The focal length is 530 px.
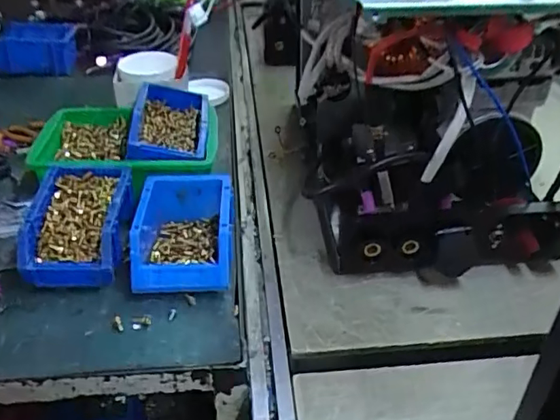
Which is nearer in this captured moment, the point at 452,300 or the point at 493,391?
the point at 493,391

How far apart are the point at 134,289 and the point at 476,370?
37.6 cm

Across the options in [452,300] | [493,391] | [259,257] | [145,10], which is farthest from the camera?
[145,10]

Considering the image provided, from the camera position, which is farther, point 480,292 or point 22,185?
point 22,185

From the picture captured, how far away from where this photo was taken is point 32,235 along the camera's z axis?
0.592m

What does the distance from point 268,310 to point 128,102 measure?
15.74 inches

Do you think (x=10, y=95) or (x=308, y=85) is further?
(x=10, y=95)

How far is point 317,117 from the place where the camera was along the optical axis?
811 mm

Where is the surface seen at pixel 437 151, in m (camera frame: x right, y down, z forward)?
(0.177, -0.065, 0.598)

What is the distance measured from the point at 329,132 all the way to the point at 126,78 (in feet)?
1.061

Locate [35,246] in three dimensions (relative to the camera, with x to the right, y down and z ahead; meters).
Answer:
(-0.272, 0.040, 0.590)

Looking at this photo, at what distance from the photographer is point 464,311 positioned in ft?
2.001

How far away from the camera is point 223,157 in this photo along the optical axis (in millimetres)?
851

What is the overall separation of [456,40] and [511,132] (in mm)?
154

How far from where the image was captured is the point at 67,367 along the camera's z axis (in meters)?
0.513

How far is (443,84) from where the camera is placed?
25.50 inches

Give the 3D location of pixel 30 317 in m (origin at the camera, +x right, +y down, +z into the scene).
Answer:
(-0.265, 0.114, 0.564)

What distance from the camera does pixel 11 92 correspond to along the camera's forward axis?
38.11 inches

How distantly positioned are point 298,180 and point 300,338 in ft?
0.955

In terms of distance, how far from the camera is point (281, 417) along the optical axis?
50.2 centimetres

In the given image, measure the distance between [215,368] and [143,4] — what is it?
100.0 cm

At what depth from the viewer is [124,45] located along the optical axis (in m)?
1.209

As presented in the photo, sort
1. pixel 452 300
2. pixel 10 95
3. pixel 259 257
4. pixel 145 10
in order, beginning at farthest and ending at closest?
pixel 145 10
pixel 10 95
pixel 259 257
pixel 452 300
